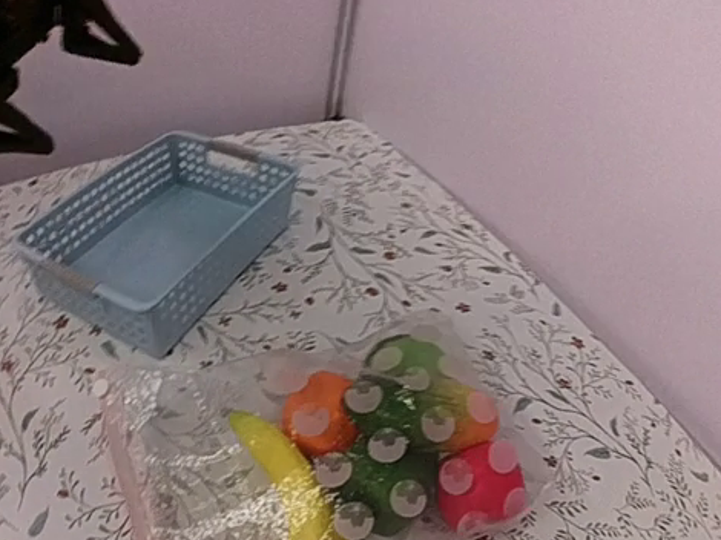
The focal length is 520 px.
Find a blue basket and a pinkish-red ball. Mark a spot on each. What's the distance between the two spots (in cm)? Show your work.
Blue basket: pixel (148, 244), depth: about 58.7 cm
Pinkish-red ball: pixel (480, 480), depth: about 35.8 cm
Offset in the image plane: about 41.2 cm
Depth offset = 58.7 - 35.8 = 22.9 cm
Straight-line distance = sqrt(offset in the image plane^2 + depth offset^2) = sqrt(41.2^2 + 22.9^2) = 47.1 cm
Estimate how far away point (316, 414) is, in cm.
38.5
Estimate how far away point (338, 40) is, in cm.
86.1
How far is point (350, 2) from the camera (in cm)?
80.6
